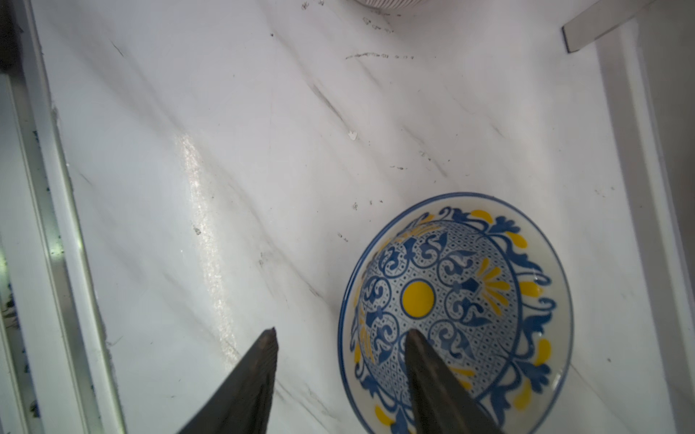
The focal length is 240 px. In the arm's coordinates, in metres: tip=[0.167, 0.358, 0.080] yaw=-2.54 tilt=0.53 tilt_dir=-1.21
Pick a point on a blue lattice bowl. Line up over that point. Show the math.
Blue lattice bowl: pixel (457, 273)
Going straight down, the gripper lands at: (322, 291)
Offset right in the picture ≈ 0.085 m
Offset up in the picture ≈ 0.012 m
Picture right, in the arm's axes = (cos(yaw), sin(yaw)) = (cos(-2.54), sin(-2.54)) = (-0.824, -0.566)
Picture up, in the arm's axes = (-sin(yaw), cos(yaw)) = (0.566, -0.824)
Move = offset right * picture right + offset up * picture up = 0.085 * (-0.824, -0.566) + 0.012 * (0.566, -0.824) = (-0.063, -0.058) m
New position = tip + move = (0.167, 0.358) + (-0.063, -0.058) = (0.104, 0.300) m
Distance to move = sqrt((-0.063)^2 + (-0.058)^2) = 0.086 m
Lined up before moving (within 0.02 m)? 0.086 >= 0.02, so no
